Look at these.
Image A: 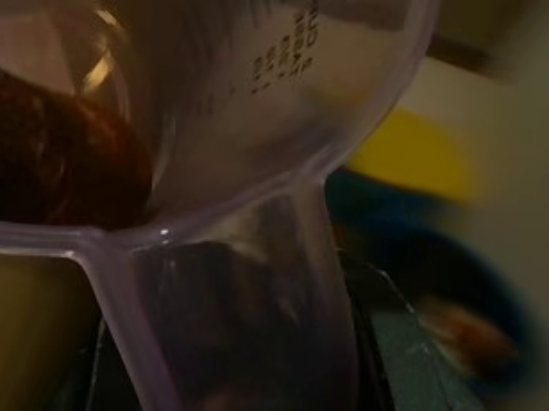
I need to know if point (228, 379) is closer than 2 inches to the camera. no
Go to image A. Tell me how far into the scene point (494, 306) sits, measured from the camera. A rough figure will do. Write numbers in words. forty inches
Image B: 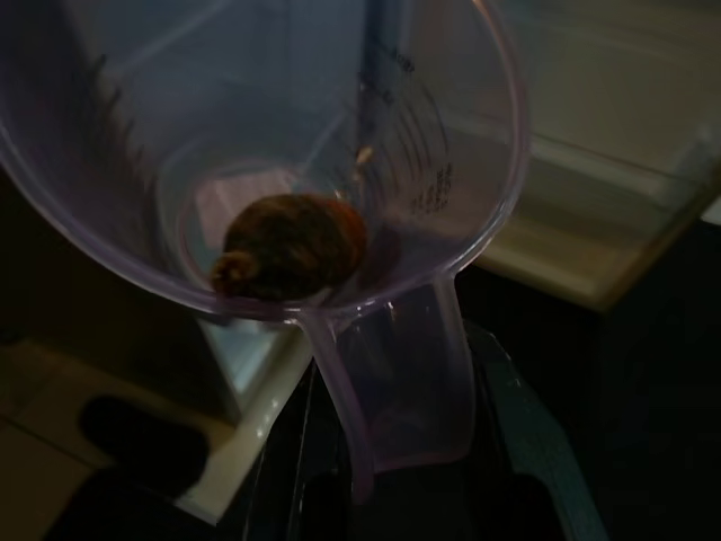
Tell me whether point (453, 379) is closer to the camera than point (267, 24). yes
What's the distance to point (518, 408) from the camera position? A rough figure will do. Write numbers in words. three inches
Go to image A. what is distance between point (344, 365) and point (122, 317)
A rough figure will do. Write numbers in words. one inch
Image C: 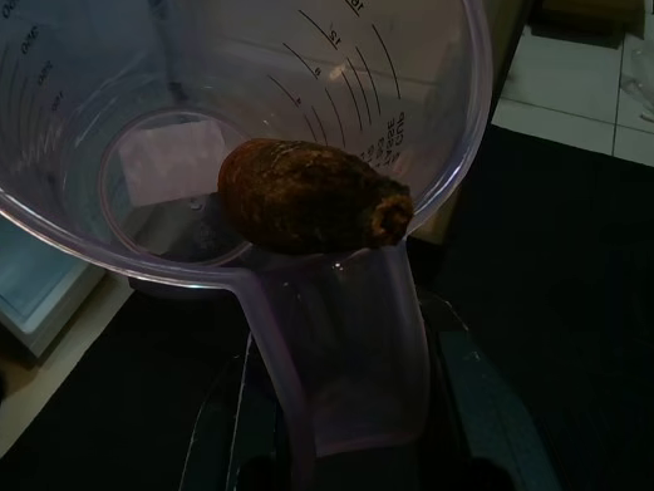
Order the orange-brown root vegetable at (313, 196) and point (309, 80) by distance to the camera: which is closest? the orange-brown root vegetable at (313, 196)
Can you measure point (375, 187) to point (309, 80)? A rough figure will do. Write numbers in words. four inches
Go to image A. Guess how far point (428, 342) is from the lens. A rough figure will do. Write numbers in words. three inches
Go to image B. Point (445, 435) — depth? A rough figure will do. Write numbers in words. three inches
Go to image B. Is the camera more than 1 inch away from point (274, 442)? yes
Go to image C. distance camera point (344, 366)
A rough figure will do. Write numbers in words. three inches
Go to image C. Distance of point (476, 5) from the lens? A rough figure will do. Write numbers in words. four inches
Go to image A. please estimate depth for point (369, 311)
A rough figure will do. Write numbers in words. three inches
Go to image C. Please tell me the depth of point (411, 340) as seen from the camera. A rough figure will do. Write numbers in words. three inches
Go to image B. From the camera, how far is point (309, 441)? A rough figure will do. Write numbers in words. three inches
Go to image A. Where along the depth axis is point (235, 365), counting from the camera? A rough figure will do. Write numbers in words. three inches
